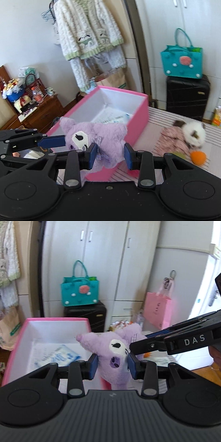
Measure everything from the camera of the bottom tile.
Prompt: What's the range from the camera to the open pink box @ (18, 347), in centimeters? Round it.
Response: It's 26 centimeters away.

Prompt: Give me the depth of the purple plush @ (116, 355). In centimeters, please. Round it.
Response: Its depth is about 15 centimeters.

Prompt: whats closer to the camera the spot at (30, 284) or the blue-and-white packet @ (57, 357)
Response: The blue-and-white packet @ (57, 357) is nearer.

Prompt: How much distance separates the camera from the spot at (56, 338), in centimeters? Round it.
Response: Around 42 centimeters.

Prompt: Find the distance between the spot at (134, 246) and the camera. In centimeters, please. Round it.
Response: 98 centimeters or so.

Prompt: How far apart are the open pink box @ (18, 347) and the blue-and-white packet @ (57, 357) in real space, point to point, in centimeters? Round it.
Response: 14 centimeters or so.

